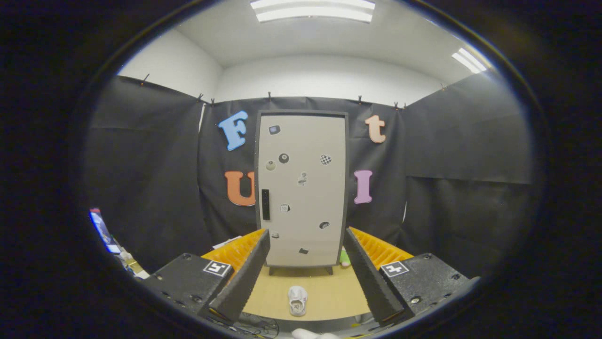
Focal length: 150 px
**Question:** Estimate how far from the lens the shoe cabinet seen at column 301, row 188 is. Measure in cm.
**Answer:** 59.2

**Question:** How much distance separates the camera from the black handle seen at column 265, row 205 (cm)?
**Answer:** 58.5

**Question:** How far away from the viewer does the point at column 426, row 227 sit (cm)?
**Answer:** 79.3

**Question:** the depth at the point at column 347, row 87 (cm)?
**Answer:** 123.9

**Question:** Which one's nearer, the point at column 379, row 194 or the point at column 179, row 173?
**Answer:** point at column 179, row 173

